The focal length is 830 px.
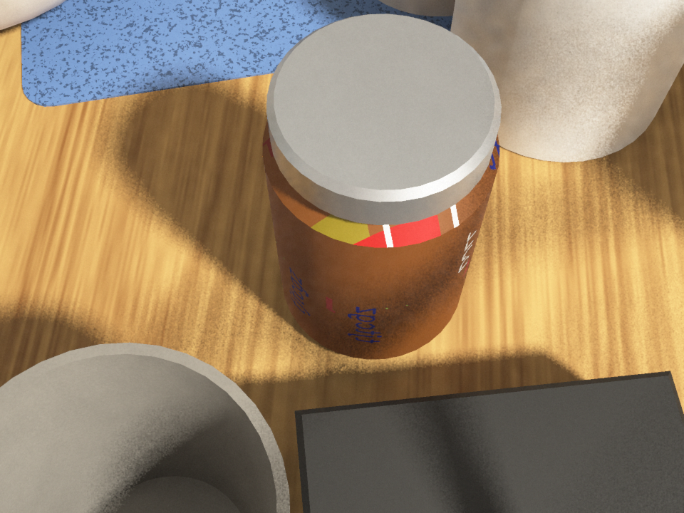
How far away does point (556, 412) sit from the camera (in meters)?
0.23

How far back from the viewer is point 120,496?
0.858 ft

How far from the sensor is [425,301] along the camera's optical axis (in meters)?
0.25

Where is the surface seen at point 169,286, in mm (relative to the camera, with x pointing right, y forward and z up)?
(-63, 300, -11)

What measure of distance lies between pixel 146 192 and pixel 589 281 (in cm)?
17.0

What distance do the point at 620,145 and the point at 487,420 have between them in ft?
0.47

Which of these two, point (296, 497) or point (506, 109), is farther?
point (506, 109)

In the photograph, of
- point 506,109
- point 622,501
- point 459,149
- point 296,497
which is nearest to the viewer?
point 459,149

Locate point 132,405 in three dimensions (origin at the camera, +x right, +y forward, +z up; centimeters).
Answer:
(-5.7, 22.5, -4.0)

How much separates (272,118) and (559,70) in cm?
12.1

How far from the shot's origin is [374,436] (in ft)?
0.76

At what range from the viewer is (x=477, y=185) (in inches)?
8.46

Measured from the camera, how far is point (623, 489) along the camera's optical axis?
22.4 centimetres

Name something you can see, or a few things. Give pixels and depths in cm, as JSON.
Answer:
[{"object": "jar", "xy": [379, 179], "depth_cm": 19.6}]

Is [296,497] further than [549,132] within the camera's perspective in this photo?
No

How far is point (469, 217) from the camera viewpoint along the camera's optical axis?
0.706 feet

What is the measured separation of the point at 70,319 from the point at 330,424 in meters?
0.11

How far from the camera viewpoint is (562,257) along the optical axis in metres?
0.30
